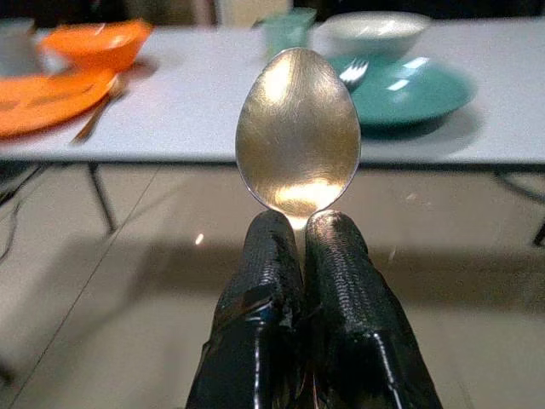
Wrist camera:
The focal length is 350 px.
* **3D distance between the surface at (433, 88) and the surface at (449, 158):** 138mm
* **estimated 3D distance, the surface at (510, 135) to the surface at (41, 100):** 586mm
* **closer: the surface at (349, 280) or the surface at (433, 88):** the surface at (349, 280)
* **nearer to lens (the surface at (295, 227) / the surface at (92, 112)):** the surface at (295, 227)
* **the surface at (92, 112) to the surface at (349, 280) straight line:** 467mm
